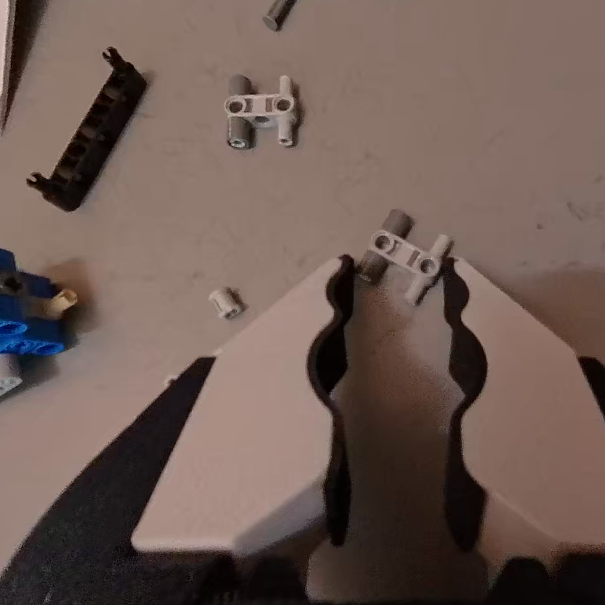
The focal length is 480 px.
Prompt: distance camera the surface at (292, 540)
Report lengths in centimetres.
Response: 6.9 cm

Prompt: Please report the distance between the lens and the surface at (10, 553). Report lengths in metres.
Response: 0.158 m

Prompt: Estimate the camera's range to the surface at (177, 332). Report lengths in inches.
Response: 6.5 in

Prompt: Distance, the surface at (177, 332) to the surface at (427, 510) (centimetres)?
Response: 9.5 cm

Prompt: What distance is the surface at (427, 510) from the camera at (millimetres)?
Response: 134 mm

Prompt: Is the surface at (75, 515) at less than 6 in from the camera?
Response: yes

